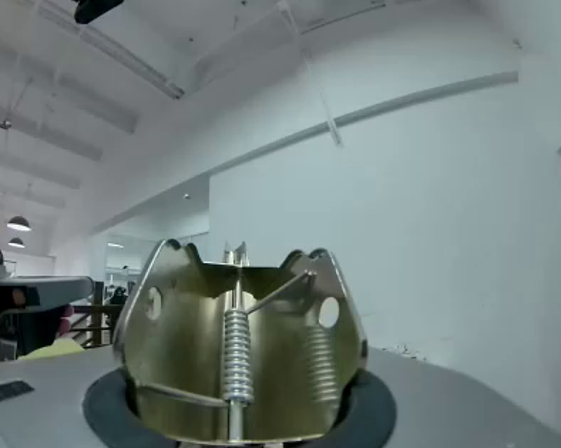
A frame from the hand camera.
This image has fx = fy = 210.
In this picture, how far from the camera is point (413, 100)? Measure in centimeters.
Around 113.6cm.
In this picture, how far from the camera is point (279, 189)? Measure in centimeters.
Around 140.5cm.
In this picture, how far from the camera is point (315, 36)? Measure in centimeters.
Around 150.3cm.
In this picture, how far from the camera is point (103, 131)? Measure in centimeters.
Around 261.8cm.
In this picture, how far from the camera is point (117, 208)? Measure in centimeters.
Around 218.7cm.
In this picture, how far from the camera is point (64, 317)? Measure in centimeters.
Around 15.9cm.
